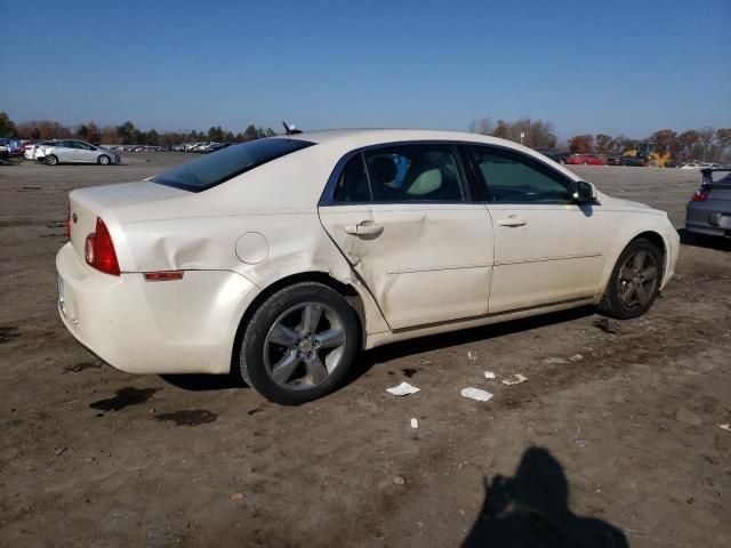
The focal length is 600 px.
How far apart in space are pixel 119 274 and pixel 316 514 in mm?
1561

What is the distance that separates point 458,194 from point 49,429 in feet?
9.44

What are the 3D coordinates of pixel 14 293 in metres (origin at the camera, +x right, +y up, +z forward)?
(-3.42, -0.19, 5.80)

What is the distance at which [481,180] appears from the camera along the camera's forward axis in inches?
167

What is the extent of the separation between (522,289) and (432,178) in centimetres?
109

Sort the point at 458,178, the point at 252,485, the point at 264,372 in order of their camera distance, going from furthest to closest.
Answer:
the point at 458,178 → the point at 264,372 → the point at 252,485

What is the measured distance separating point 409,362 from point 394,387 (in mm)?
460

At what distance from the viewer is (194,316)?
3.21 m

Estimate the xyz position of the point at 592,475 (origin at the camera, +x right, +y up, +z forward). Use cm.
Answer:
(111, -99, 292)

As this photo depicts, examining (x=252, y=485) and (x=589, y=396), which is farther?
(x=589, y=396)

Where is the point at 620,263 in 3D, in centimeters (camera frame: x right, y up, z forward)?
(217, 9, 507)

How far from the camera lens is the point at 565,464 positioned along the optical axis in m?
3.02

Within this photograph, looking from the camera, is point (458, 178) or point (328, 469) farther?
point (458, 178)

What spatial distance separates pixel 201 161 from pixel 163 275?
140cm

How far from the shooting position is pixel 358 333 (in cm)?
383

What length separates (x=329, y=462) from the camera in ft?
9.82

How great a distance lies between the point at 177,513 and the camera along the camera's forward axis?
2.58m

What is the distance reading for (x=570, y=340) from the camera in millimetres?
4871

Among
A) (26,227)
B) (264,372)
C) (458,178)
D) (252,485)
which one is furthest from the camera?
(26,227)

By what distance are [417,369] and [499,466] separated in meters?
1.30

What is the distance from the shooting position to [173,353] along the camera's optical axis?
3227 mm

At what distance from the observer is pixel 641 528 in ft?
8.35

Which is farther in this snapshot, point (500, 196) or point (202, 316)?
point (500, 196)
